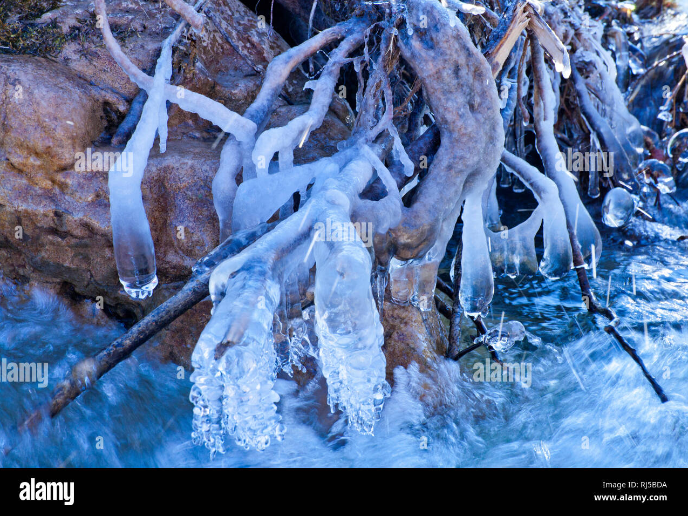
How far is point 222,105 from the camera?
9.64 feet

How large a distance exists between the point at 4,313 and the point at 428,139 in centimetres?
286

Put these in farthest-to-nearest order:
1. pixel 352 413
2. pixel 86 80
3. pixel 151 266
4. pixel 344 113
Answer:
1. pixel 344 113
2. pixel 86 80
3. pixel 151 266
4. pixel 352 413

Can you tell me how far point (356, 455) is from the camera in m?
2.78

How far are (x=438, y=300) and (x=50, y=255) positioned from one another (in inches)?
98.0

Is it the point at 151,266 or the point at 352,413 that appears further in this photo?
the point at 151,266

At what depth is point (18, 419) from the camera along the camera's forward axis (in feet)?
9.08

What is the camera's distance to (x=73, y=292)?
345cm

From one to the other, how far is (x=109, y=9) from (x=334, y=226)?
2.83 meters

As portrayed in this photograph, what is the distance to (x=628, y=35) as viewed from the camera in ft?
21.6

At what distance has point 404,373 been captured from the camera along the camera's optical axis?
3.09 m

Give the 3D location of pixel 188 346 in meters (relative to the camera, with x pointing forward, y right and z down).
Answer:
(3.21, -0.94, 0.53)

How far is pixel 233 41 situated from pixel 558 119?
354cm

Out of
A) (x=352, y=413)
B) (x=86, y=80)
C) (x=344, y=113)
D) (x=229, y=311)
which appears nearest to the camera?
(x=229, y=311)

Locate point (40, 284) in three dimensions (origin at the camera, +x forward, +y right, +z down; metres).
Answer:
(3.42, -1.95, 0.17)

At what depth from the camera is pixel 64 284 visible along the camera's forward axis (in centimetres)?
344

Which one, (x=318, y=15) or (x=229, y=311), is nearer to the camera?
(x=229, y=311)

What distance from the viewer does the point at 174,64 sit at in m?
3.60

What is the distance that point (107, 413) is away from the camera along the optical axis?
9.57 feet

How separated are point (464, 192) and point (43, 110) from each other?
2.48 metres

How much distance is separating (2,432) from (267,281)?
1.78 m

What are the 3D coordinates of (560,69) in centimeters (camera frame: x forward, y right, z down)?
(324, 131, -114)

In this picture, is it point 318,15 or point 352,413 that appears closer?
point 352,413
